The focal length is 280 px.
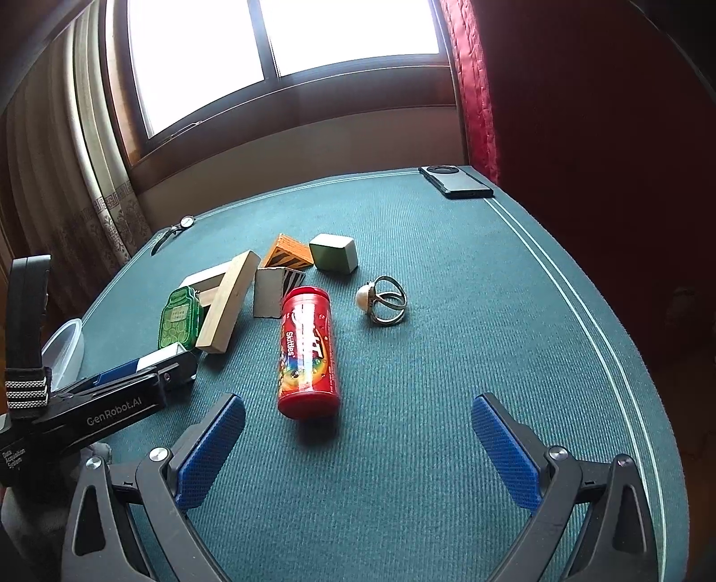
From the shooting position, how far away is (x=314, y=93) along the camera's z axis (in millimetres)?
511

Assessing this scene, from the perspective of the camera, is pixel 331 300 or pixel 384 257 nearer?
pixel 331 300

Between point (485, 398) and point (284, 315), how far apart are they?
0.136 m

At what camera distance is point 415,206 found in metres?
0.344

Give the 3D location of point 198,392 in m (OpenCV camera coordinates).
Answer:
(-0.122, 0.059, 0.178)

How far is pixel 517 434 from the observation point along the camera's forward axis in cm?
7.5

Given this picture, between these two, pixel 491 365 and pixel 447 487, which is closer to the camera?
pixel 447 487

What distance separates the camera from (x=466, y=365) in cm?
16.2

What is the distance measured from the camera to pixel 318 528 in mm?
106

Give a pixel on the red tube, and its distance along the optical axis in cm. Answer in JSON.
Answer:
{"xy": [308, 354], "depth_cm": 15.2}

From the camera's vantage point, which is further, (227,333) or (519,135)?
(519,135)

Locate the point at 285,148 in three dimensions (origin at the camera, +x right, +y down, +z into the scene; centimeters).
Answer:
(-19.4, -43.4, 60.9)

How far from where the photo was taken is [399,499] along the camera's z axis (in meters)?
0.112

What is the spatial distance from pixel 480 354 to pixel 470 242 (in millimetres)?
142

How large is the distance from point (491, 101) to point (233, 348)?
0.500m

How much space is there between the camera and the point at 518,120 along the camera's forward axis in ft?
1.018

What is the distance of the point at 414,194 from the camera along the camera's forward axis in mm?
378

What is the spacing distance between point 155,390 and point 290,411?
0.303 feet
